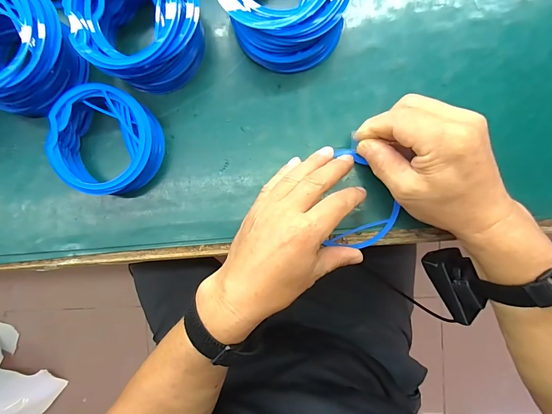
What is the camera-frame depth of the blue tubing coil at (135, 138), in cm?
31.2
